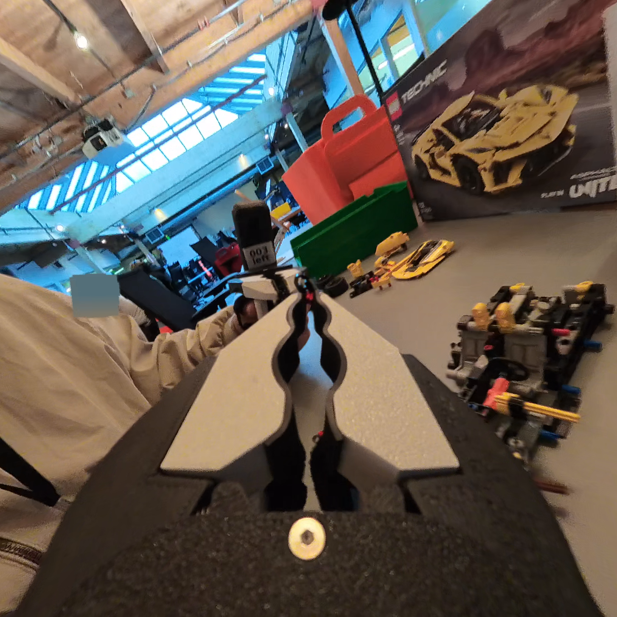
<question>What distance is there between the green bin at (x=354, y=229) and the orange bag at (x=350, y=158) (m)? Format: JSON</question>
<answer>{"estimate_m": 0.282}</answer>
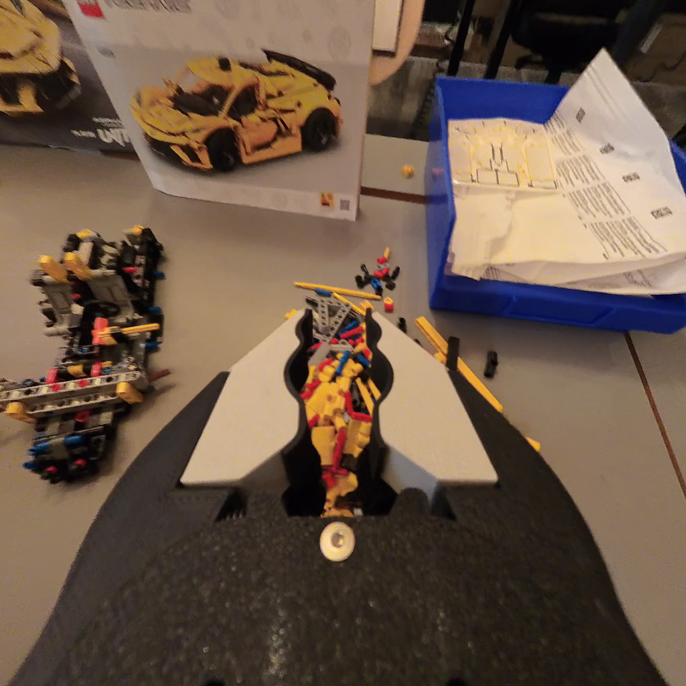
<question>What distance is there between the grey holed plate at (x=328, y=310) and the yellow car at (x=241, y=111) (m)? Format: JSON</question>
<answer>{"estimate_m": 0.221}</answer>
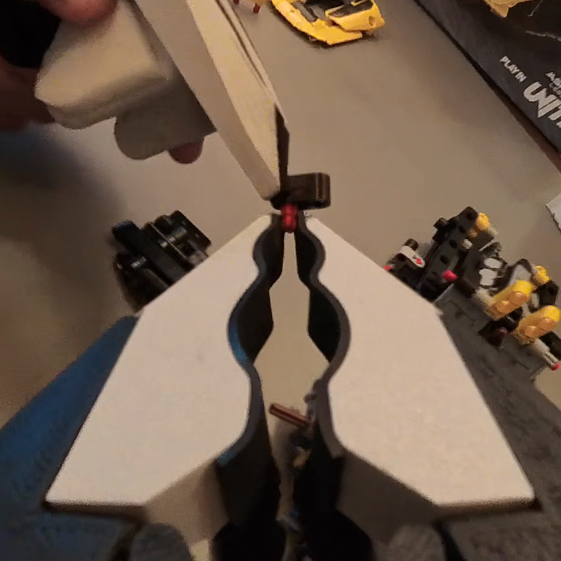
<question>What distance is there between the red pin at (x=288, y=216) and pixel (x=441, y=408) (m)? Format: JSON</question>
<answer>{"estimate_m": 0.074}</answer>
